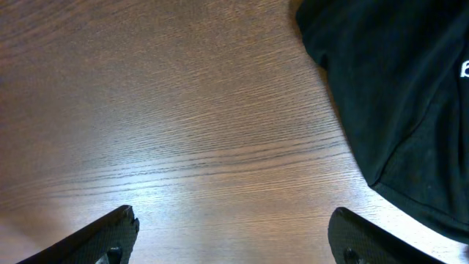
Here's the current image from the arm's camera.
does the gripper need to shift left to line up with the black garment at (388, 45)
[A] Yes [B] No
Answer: B
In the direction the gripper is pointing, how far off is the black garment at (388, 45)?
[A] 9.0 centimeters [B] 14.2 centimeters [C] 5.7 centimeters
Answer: A
